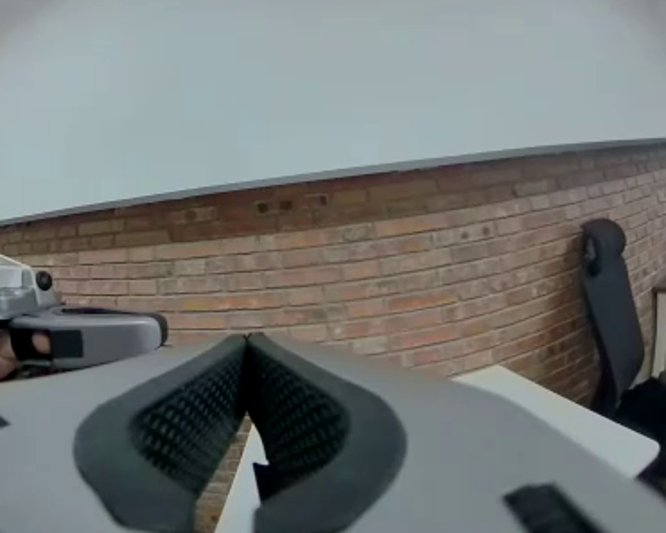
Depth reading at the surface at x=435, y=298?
~0.917 m
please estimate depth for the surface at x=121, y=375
~0.063 m
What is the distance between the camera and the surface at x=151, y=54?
~0.621 m
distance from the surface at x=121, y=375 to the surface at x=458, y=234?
~0.993 m
